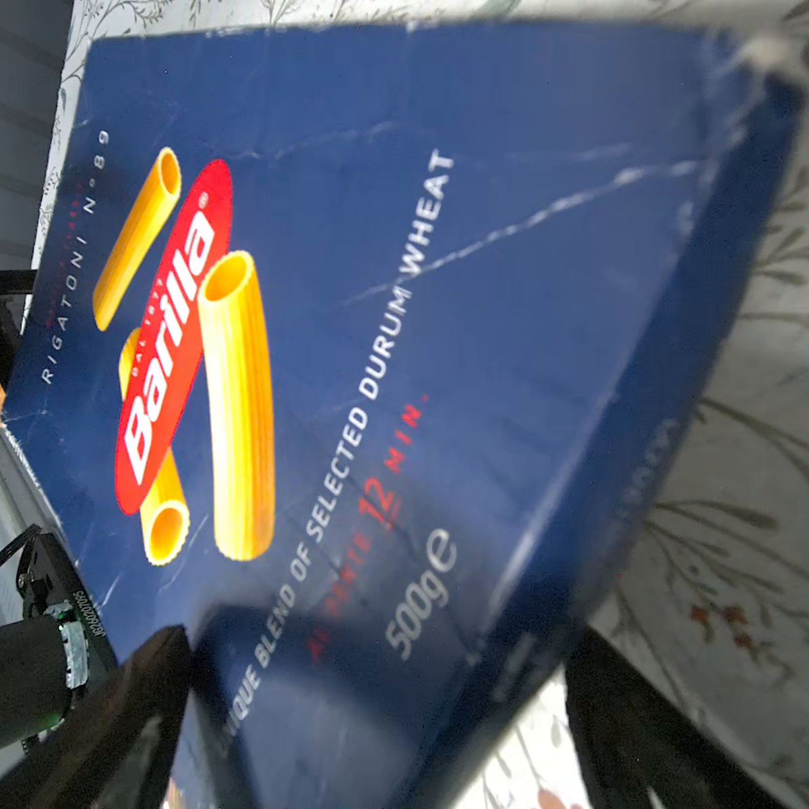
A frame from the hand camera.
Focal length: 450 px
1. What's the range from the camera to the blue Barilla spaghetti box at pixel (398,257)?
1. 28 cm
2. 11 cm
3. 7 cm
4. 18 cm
3
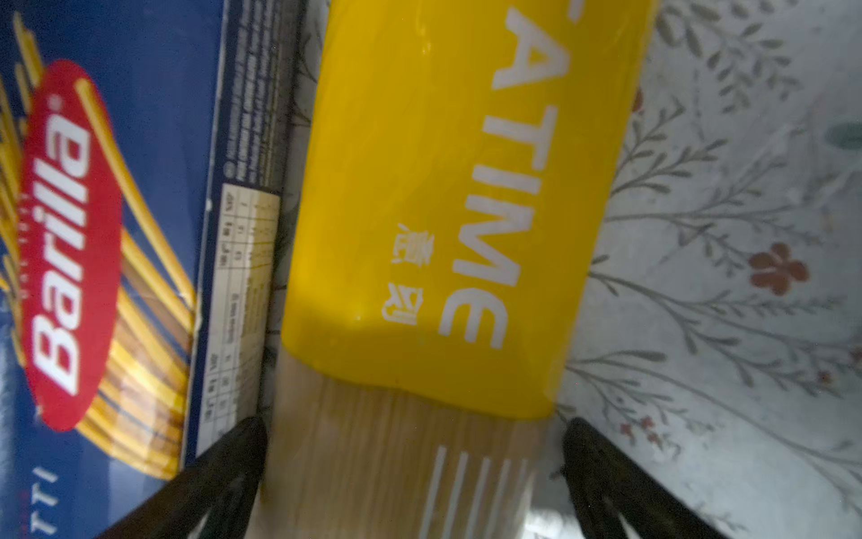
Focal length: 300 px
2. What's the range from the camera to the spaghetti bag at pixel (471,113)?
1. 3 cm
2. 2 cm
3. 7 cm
3
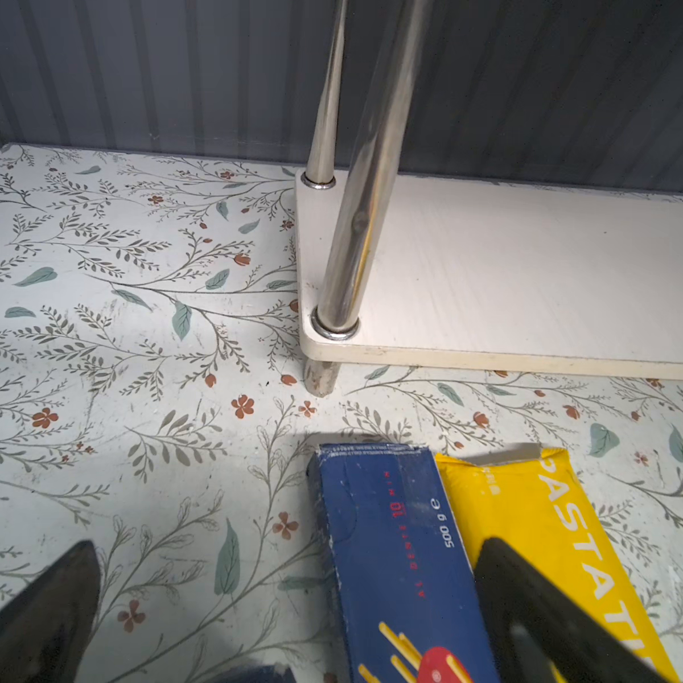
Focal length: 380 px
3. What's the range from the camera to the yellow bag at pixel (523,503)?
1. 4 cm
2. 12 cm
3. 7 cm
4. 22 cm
4
